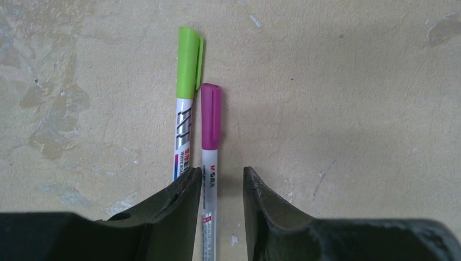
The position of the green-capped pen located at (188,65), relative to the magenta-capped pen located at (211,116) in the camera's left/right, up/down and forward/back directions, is 13 millimeters left, 31 millimeters up and 0 millimeters back.
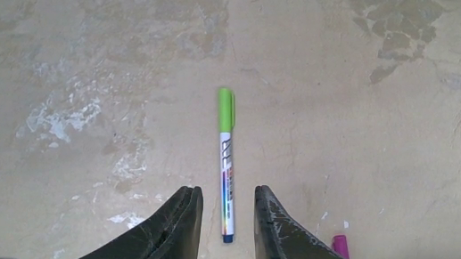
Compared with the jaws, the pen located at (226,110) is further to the left in the image.
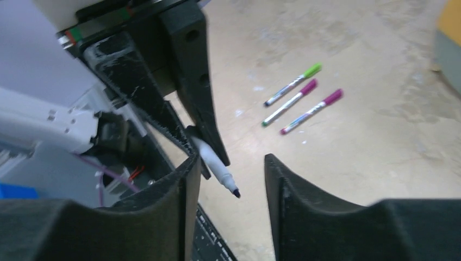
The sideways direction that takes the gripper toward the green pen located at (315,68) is right.
